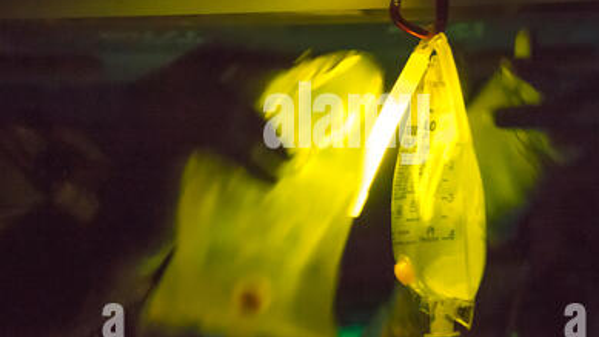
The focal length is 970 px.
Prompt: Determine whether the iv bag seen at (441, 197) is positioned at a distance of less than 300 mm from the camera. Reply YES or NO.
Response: NO.

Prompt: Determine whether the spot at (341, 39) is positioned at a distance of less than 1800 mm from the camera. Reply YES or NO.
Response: YES.

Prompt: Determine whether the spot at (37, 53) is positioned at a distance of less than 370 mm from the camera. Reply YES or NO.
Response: NO.

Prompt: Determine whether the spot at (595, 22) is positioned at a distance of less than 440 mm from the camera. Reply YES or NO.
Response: NO.

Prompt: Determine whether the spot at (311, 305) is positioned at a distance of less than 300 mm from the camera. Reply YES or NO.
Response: NO.

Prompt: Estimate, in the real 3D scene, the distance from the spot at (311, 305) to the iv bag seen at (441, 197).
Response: ~20.3 cm.

